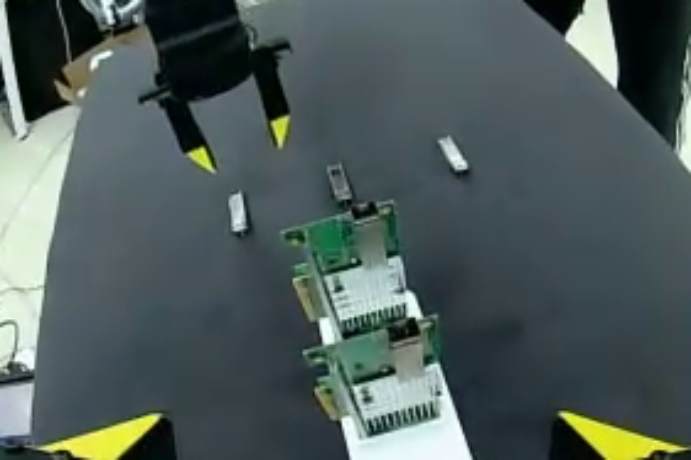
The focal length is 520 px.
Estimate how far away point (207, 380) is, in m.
0.39
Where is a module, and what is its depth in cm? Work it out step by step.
Position in the image: (350, 281)
Endpoints: (294, 282), (402, 259)
Apparent span = √((402 − 294)² + (282 − 259)²) = 110 px
Physical span ≈ 6.7 cm
Depth = focal length × physical span ÷ apparent span = 520 × 6.7 ÷ 110 = 31.7 cm
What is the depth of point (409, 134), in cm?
53.5
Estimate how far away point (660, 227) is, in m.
0.42
